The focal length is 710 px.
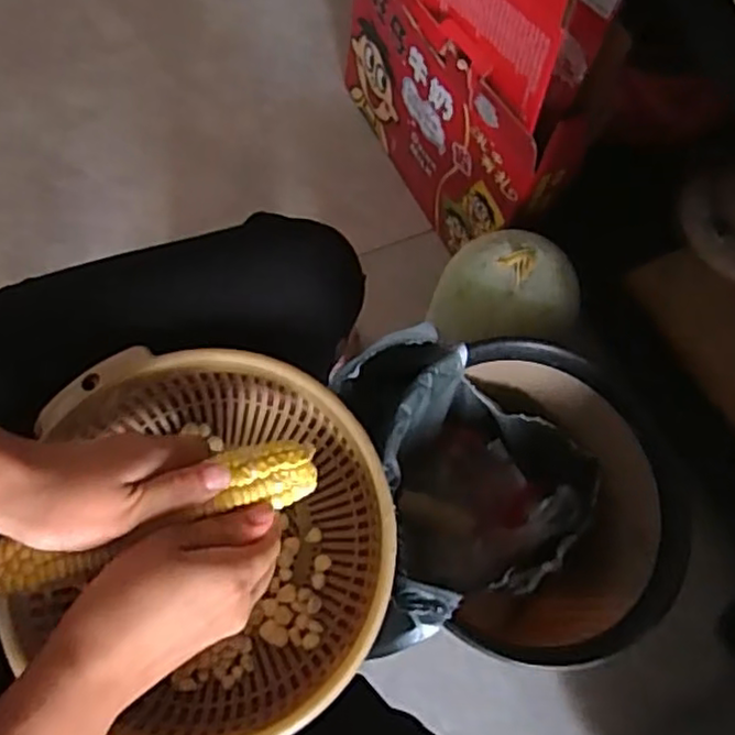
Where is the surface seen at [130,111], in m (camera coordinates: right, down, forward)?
(-0.350, -0.380, 0.996)

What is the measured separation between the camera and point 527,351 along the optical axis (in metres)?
0.646

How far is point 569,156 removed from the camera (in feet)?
2.379

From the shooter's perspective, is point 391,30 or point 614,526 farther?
point 391,30

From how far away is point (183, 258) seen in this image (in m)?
0.481

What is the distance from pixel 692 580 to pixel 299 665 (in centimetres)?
57.6

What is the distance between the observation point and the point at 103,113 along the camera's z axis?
0.976m

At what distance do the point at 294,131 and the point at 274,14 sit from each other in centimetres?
29.3

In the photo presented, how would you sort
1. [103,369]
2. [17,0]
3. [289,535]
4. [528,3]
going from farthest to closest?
[17,0]
[528,3]
[289,535]
[103,369]

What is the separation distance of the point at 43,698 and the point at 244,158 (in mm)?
832

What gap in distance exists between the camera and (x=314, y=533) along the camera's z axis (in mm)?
483

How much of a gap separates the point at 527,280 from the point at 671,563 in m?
0.273

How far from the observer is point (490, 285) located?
0.702 metres

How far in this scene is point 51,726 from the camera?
0.319m

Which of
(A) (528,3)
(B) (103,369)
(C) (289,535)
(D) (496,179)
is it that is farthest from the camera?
(D) (496,179)

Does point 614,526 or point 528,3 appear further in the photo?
point 614,526

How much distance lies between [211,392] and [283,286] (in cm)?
9.2

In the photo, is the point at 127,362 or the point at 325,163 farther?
the point at 325,163

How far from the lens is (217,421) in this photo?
1.633 ft

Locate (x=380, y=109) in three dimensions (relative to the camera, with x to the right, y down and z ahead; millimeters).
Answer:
(18, -373, 971)

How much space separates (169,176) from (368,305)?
348 millimetres

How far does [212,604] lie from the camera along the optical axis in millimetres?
354

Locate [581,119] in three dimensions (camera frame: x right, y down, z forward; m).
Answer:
(0.212, -0.249, 0.673)
